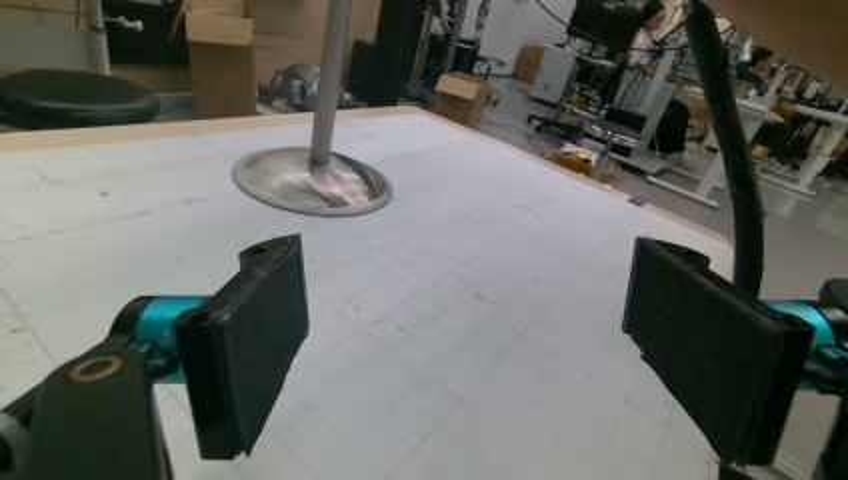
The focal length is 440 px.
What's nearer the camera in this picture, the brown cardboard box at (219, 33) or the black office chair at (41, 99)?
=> The black office chair
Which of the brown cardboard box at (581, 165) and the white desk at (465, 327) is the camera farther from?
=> The brown cardboard box
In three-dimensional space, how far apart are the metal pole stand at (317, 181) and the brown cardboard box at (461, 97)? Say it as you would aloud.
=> Two hundred sixty-nine centimetres
